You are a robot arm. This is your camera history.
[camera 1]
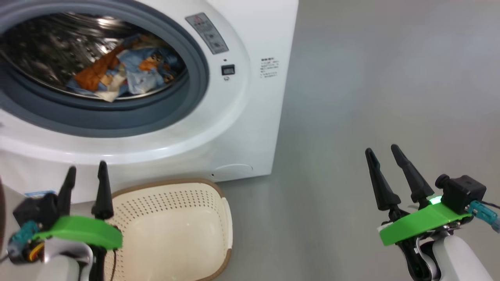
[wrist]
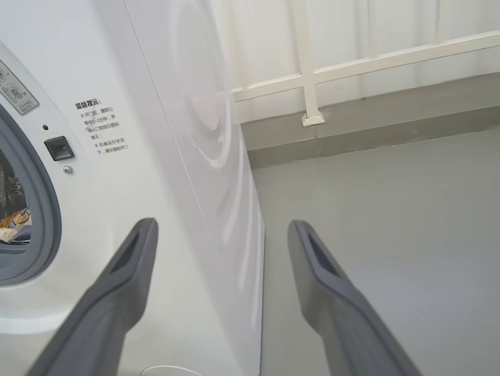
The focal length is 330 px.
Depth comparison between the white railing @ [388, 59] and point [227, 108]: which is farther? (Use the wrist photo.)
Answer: white railing @ [388, 59]
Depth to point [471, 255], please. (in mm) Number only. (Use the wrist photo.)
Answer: 634
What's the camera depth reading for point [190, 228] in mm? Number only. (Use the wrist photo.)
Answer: 314
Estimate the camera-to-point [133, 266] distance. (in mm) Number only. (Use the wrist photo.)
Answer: 85
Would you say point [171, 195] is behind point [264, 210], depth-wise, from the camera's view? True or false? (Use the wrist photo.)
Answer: false
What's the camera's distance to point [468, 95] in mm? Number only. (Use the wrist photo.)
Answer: 1023
